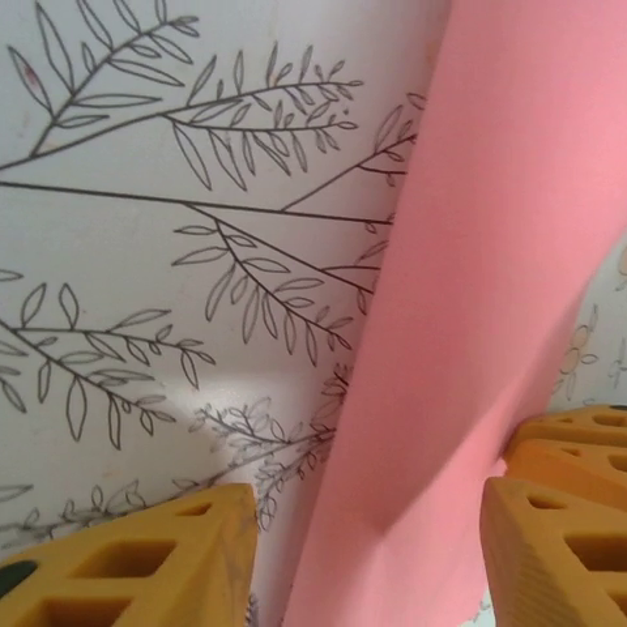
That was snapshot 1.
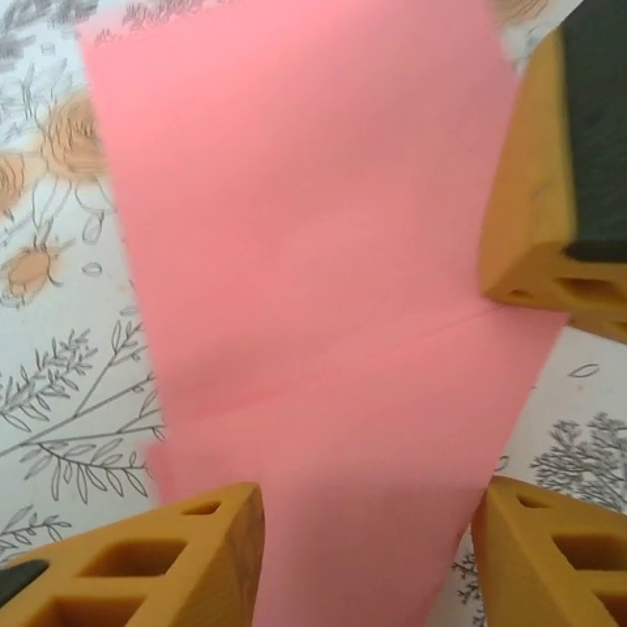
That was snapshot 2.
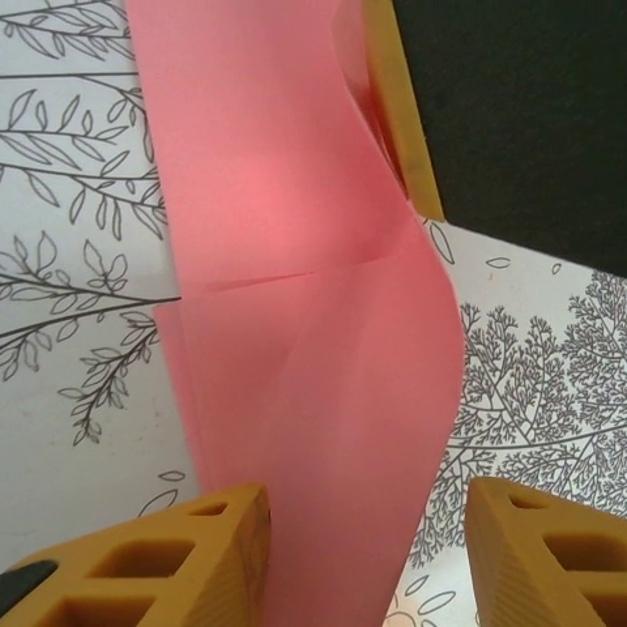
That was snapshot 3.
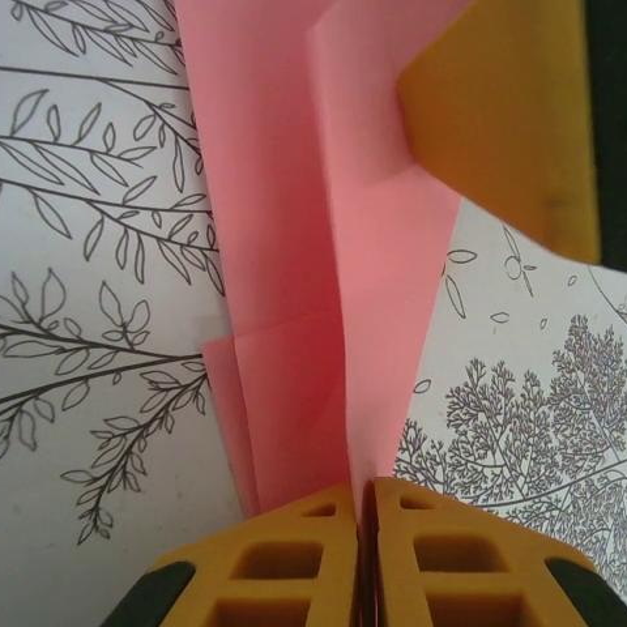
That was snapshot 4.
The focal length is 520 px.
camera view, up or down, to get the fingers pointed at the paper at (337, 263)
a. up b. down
a.
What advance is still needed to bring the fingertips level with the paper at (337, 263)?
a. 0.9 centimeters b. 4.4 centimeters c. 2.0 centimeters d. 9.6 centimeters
c.
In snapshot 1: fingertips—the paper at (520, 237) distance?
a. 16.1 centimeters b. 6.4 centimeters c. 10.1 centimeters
b.
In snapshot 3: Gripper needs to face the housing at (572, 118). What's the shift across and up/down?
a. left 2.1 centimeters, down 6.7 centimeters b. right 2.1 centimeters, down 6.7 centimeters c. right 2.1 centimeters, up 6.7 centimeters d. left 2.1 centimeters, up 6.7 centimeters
c.
